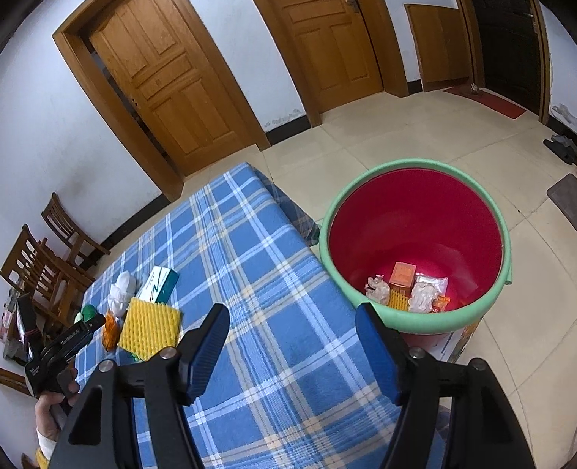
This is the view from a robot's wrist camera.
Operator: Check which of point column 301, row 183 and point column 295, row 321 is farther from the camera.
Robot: Point column 301, row 183
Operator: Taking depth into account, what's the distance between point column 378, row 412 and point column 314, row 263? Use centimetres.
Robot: 15.3 centimeters
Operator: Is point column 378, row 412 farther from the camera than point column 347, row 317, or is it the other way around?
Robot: Point column 347, row 317
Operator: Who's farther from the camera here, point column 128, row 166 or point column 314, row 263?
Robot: Point column 128, row 166
